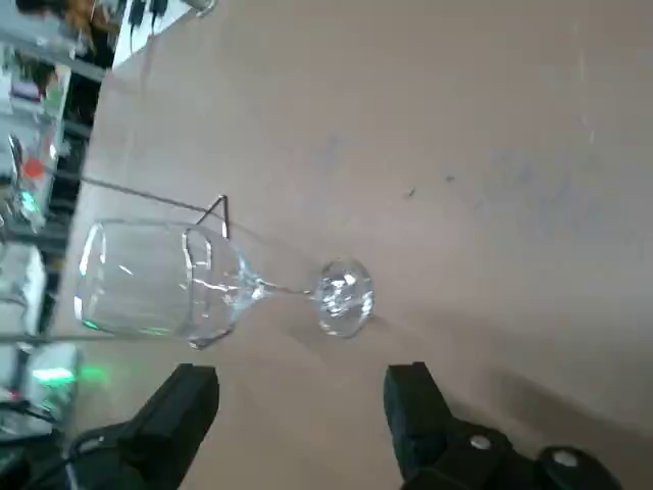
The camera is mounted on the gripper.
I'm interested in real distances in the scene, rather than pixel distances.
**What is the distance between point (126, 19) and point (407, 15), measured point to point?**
165.1 cm

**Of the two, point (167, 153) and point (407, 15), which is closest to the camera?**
point (407, 15)

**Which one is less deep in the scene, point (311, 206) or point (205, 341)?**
point (311, 206)

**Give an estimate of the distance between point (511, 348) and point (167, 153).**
77.9 cm

